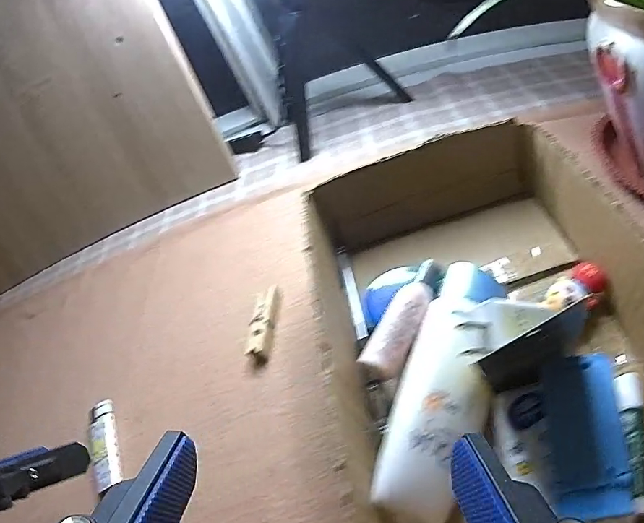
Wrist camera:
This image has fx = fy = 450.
The camera is separated from point x=156, y=426 by 28.8 cm.
Along the camera's viewing axis, point x=387, y=61 is 53.8 cm out.
Of point x=181, y=372 and point x=57, y=243, nearest the camera position is point x=181, y=372.
The camera is separated from point x=175, y=231 by 45.4 cm.
From where the picture was taken, point x=479, y=306 is about 20.2 cm away.
The camera is separated from point x=386, y=170 by 29.6 cm.
A straight line from point x=386, y=170 to point x=156, y=426 would be 24.1 cm long.
Point x=181, y=372 and point x=57, y=243 are 35.3 cm apart.
